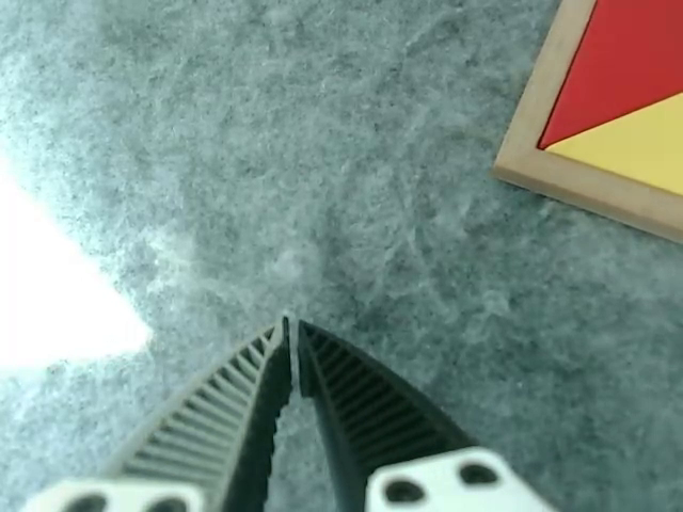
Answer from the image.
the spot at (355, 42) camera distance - 158 mm
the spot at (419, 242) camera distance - 138 mm
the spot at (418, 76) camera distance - 153 mm
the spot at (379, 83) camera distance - 155 mm
